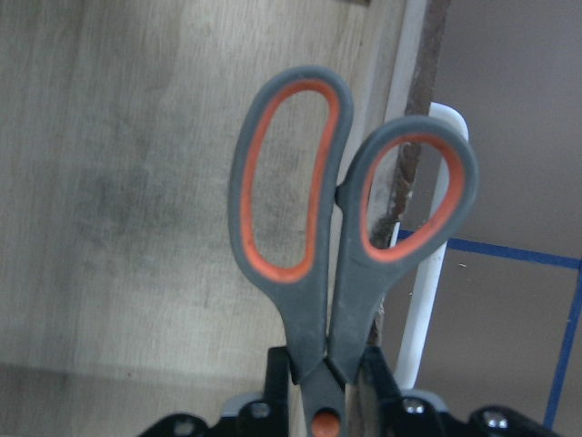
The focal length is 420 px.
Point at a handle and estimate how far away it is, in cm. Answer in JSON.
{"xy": [297, 287], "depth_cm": 13.9}
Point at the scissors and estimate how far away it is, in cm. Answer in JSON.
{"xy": [324, 357], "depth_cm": 14.5}
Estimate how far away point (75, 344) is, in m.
0.25
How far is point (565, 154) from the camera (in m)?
0.37
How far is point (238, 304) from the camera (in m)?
0.26
